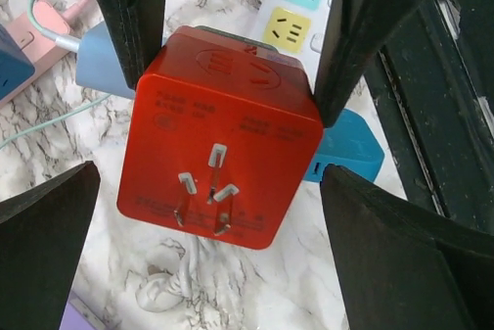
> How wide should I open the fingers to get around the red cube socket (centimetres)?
about 5.8 centimeters
